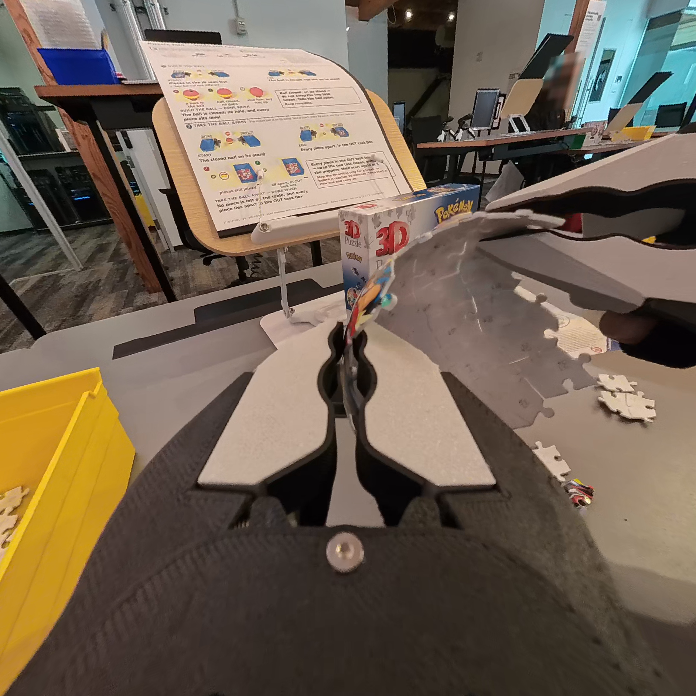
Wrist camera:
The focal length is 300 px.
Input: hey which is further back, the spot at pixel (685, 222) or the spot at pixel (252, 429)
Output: The spot at pixel (685, 222).
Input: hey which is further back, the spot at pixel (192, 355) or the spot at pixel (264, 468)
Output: The spot at pixel (192, 355).
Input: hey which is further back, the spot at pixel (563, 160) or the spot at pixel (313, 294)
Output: The spot at pixel (563, 160).
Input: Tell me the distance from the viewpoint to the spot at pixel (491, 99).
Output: 281.3 cm.
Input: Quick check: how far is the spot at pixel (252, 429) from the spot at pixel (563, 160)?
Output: 383.3 cm.
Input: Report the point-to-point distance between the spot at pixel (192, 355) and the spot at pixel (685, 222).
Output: 51.5 cm.
